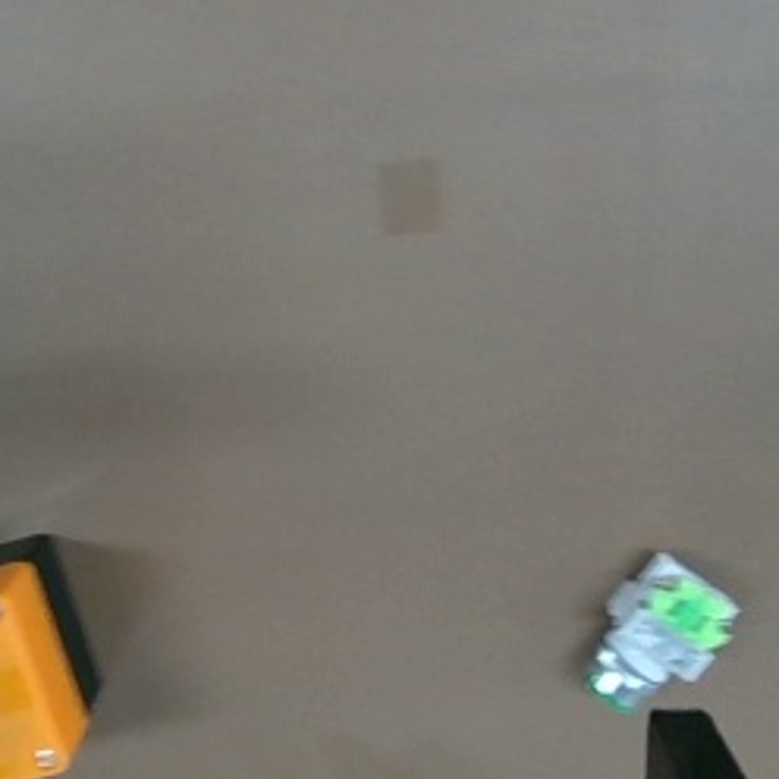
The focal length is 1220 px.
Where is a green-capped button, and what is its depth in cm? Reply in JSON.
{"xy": [658, 632], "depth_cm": 49.0}
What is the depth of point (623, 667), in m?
0.499
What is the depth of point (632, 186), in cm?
48.7
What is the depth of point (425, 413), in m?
0.505
